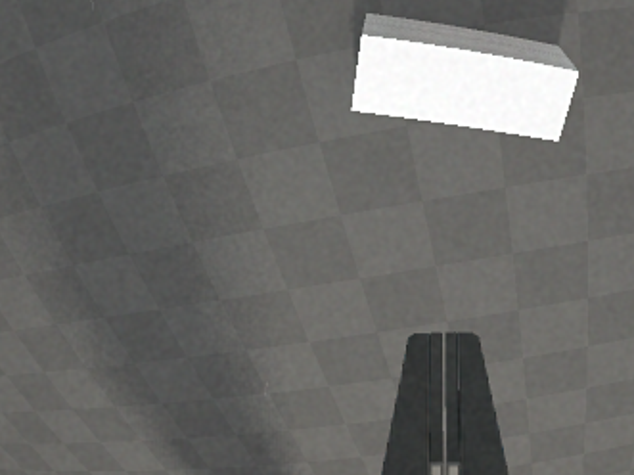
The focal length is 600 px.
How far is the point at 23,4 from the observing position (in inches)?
9.29

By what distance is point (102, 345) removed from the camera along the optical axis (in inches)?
13.99

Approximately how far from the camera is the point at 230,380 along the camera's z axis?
36.0 centimetres

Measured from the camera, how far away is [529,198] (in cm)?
26.5

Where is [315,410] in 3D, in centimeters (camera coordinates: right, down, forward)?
(-0.3, 10.9, 36.9)

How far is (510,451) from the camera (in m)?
0.380

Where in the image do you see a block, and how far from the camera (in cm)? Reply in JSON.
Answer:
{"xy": [462, 77], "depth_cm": 20.3}

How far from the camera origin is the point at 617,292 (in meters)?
0.291

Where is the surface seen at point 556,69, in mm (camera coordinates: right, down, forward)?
(84, -61, 196)

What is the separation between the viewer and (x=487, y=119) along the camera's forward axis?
0.693 ft

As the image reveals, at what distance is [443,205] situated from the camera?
0.894 ft
